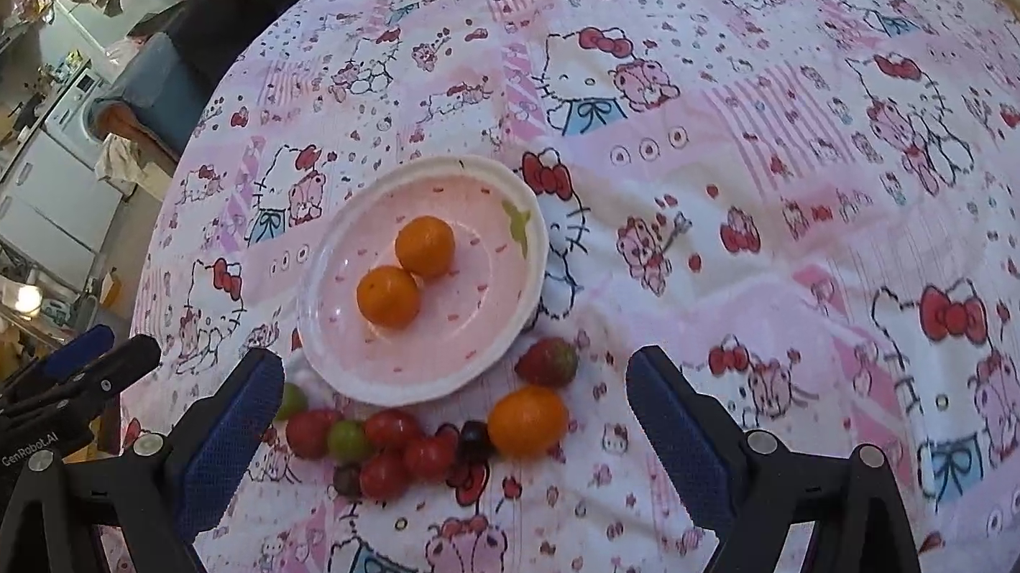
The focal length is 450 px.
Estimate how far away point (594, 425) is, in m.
0.218
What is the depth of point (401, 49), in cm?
51.0
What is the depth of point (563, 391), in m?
0.239
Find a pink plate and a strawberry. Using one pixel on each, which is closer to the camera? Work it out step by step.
Pink plate: at (516, 319), depth ≈ 25.9 cm
Strawberry: at (548, 362), depth ≈ 22.9 cm
Compare the depths: 22.9 < 25.9
Closer: strawberry
